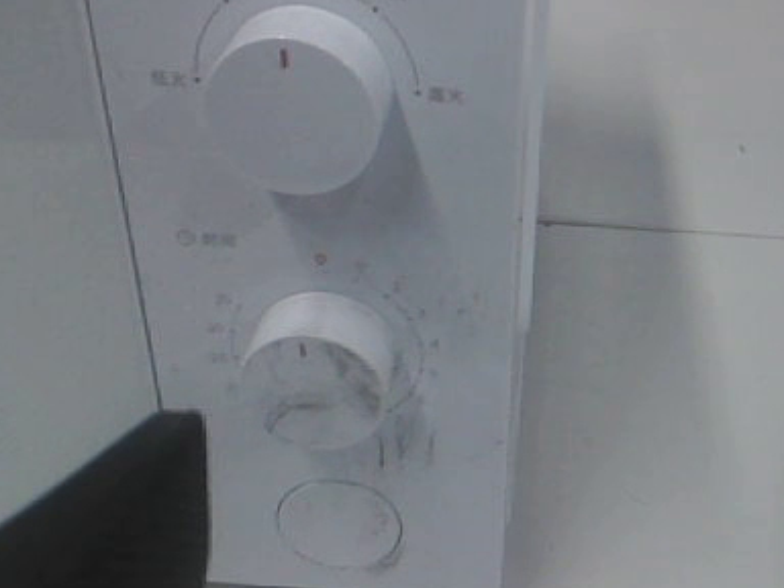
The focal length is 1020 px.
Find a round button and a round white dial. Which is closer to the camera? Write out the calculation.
Round button: pixel (335, 523), depth ~ 29.2 cm
Round white dial: pixel (299, 84), depth ~ 20.5 cm
Depths: 20.5 < 29.2
Answer: round white dial
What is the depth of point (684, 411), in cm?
41.0
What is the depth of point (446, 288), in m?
0.248
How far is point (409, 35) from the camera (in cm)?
21.6
